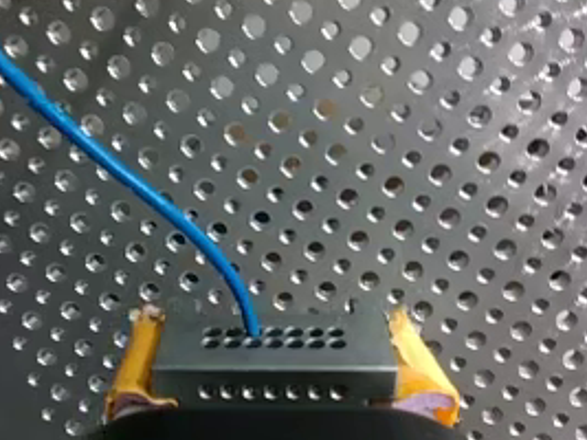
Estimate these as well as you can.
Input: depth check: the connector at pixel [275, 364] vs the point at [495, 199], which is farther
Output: The point at [495, 199].
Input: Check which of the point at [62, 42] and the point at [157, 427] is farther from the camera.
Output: The point at [62, 42].
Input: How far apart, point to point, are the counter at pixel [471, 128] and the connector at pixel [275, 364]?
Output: ~20.1 centimeters.
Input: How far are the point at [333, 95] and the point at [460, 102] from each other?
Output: ~5.3 centimeters.
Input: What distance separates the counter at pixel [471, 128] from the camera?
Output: ~28.4 centimeters.
